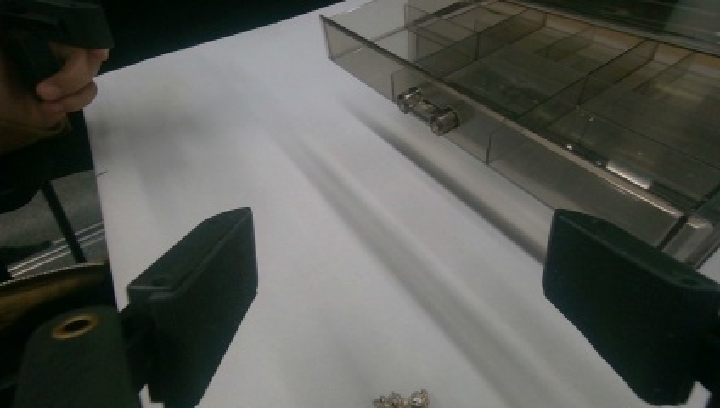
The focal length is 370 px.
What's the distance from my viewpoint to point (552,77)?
Somewhere near 21.2 centimeters.
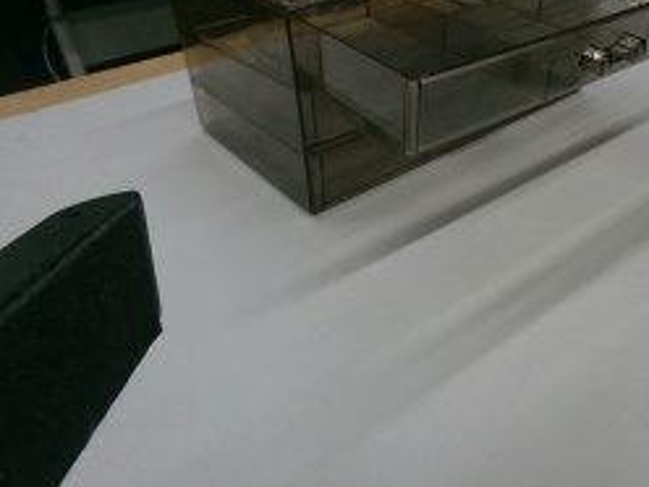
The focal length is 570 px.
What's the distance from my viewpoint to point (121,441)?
Somewhere near 20.7 centimeters.
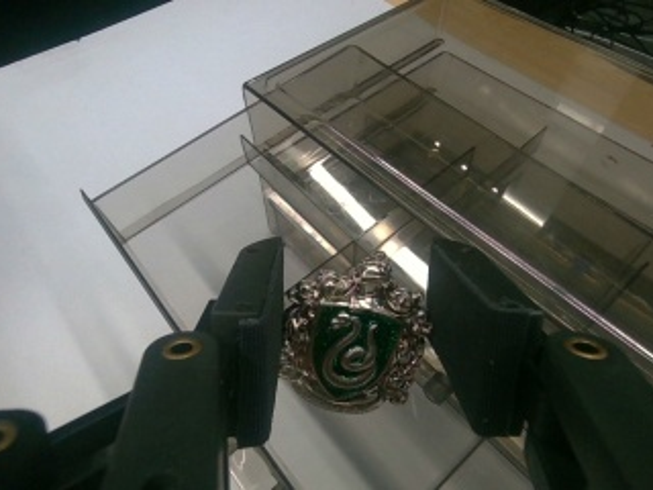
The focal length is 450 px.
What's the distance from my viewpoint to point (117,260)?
Somewhere near 25.8 centimeters.
